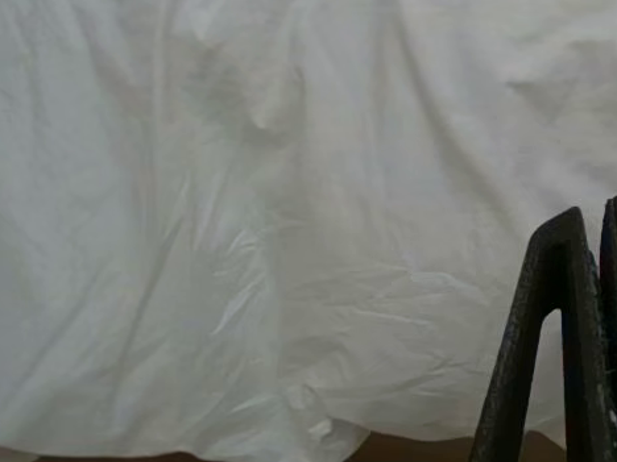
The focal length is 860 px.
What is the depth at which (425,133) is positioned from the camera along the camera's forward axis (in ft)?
1.685

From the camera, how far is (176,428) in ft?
2.187

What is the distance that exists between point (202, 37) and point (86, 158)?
0.401 ft

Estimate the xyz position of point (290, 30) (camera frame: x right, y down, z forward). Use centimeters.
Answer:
(-0.7, -12.6, 56.6)

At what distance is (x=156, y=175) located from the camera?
623mm

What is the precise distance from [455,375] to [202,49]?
266mm

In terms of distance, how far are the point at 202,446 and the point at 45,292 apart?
15.5 cm

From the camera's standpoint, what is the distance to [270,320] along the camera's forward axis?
0.623m

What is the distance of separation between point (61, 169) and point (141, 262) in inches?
3.36

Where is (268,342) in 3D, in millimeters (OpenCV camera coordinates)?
(-25, 79, 630)

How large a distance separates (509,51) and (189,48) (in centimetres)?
21.7

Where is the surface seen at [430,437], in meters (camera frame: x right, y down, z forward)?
(0.086, 0.146, 0.602)

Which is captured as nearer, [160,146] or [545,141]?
[545,141]

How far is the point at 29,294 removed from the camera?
0.667m

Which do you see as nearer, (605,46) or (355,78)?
(605,46)

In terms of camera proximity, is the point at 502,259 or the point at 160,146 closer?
the point at 502,259

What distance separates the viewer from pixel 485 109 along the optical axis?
1.615ft

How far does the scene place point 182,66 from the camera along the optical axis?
1.973ft

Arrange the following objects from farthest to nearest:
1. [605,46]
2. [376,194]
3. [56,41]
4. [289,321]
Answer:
[56,41] → [289,321] → [376,194] → [605,46]

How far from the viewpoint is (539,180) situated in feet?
1.608

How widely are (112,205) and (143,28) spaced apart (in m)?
0.121

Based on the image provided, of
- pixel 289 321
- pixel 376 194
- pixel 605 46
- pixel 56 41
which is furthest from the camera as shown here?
pixel 56 41

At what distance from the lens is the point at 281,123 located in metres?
0.577
